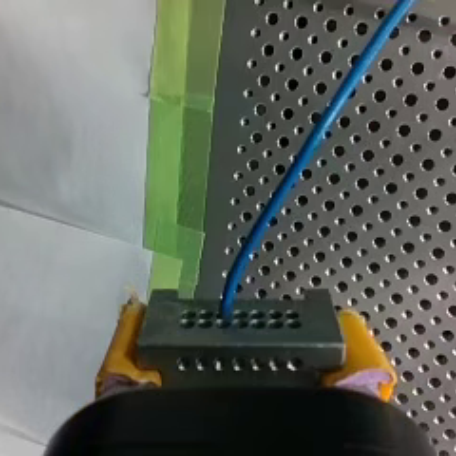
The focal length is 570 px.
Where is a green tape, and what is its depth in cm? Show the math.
Pixel: (187, 156)
Opposite edges: (149, 143), (210, 148)
Apparent size = √((210 − 149)² + (148 − 143)²) = 61 px
True size ≈ 4.8 cm
Distance from the camera = focal length × true size ÷ apparent size = 570 × 4.8 ÷ 61 = 44.9 cm
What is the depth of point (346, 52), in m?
0.38
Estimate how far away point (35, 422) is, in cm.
57.7
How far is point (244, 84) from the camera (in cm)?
40.7
